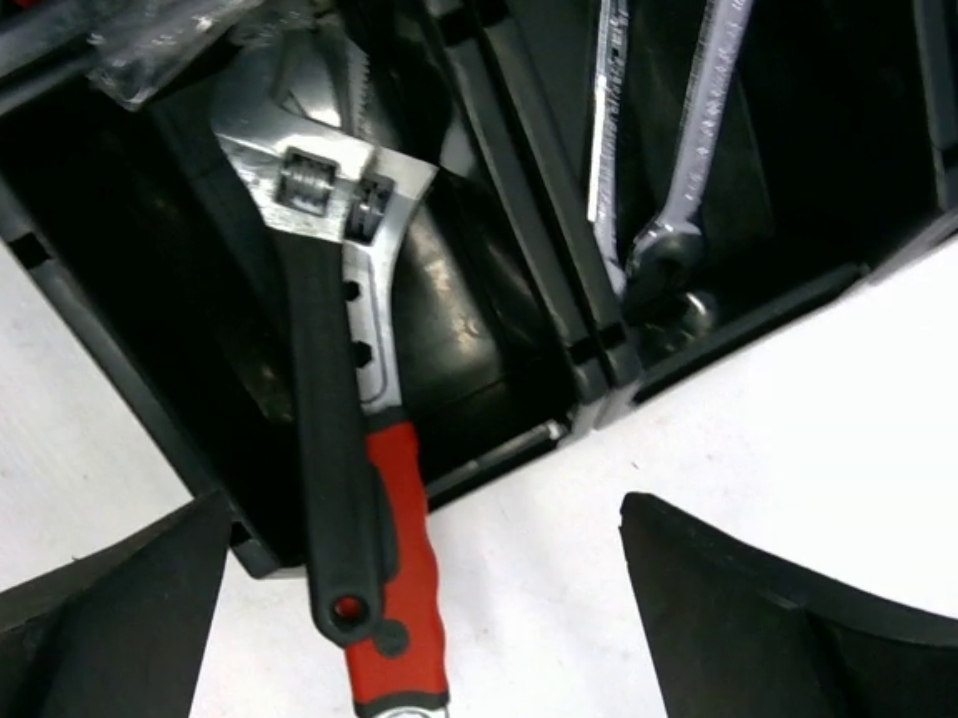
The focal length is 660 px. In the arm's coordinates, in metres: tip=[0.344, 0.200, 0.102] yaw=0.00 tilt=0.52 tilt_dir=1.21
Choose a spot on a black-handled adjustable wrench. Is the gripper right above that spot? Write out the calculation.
Black-handled adjustable wrench: at (317, 383)
Where the gripper would land: (383, 402)
Gap right in the picture ≈ -0.020 m
Gap up in the picture ≈ 0.010 m
Picture right, in the arm's axes = (cos(yaw), sin(yaw)) = (cos(0.00), sin(0.00)) = (1.000, 0.000)
Picture up, in the arm's axes = (-sin(yaw), cos(yaw)) = (0.000, 1.000)
Move = gap right × picture right + gap up × picture up = -0.020 × (1.000, 0.000) + 0.010 × (0.000, 1.000) = (-0.020, 0.010) m
Target = tip + move = (0.344, 0.200) + (-0.020, 0.010) = (0.324, 0.210) m
Distance to move = √((-0.020)² + 0.010²) = 0.022 m
Lined up (within 0.02 m)? 0.022 ≥ 0.02, so no
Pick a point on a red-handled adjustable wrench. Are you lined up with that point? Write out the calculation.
Red-handled adjustable wrench: at (405, 542)
Where the gripper would land: (383, 402)
Gap right in the picture ≈ 0.004 m
Gap up in the picture ≈ -0.043 m
Picture right, in the arm's axes = (cos(yaw), sin(yaw)) = (cos(0.00), sin(0.00)) = (1.000, 0.000)
Picture up, in the arm's axes = (-sin(yaw), cos(yaw)) = (0.000, 1.000)
Move = gap right × picture right + gap up × picture up = 0.004 × (1.000, 0.000) + (-0.043) × (0.000, 1.000) = (0.004, -0.043) m
Target = tip + move = (0.344, 0.200) + (0.004, -0.043) = (0.348, 0.157) m
Distance to move = √(0.004² + (-0.043)²) = 0.043 m
Lined up (within 0.02 m)? 0.043 ≥ 0.02, so no
